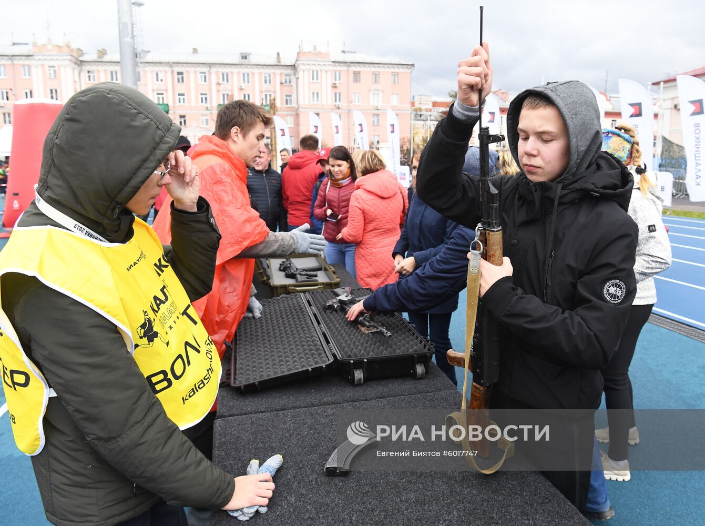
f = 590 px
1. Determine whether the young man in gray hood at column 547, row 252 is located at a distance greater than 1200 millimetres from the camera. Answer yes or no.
Yes
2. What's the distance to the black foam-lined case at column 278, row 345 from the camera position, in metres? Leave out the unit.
2.273
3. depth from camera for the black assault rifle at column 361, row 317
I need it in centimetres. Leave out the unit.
241.3
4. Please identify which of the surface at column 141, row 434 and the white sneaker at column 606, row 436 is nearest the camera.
surface at column 141, row 434
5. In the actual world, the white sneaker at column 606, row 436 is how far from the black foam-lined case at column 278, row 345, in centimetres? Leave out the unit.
194.5
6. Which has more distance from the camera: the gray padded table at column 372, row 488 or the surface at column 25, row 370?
gray padded table at column 372, row 488
